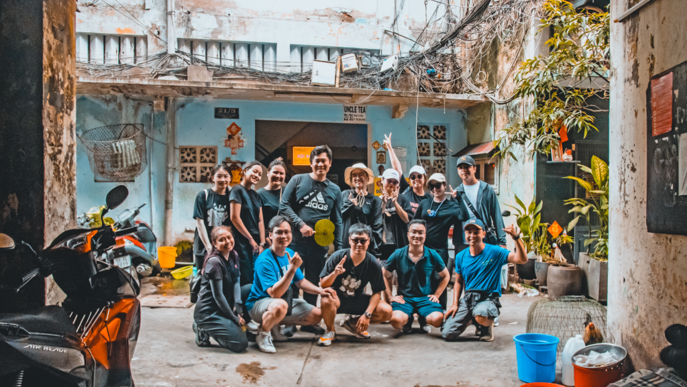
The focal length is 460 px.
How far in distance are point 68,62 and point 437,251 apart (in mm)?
3770

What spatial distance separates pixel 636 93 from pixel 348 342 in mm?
3086

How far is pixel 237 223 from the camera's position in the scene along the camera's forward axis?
4.71 metres

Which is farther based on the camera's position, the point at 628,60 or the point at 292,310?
the point at 292,310

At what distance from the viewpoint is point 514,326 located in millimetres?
4879

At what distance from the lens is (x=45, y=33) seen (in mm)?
2820

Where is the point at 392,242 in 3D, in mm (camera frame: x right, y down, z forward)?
(539, 543, 5129)

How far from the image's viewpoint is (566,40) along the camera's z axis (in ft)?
16.8

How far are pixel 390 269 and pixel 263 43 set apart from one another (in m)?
5.71

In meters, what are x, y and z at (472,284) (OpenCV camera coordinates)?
(1.24, 0.87, 4.43)

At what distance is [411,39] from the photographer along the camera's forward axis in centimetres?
900

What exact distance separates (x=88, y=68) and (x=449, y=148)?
6.66 m

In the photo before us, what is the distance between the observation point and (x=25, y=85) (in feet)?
9.11

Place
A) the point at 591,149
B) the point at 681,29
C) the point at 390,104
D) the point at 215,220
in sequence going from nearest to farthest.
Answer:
the point at 681,29
the point at 215,220
the point at 591,149
the point at 390,104

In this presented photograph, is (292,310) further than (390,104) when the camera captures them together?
No

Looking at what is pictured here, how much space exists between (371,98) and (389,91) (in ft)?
1.51

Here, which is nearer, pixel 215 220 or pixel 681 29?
pixel 681 29

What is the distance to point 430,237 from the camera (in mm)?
5055

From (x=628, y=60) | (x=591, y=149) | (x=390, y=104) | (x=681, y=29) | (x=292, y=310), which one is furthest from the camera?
(x=390, y=104)

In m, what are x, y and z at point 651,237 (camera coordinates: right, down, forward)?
(1.98, 0.28, 2.97)

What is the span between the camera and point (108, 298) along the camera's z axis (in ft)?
8.29

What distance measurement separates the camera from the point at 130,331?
2600 mm

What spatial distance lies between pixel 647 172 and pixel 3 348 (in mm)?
3560
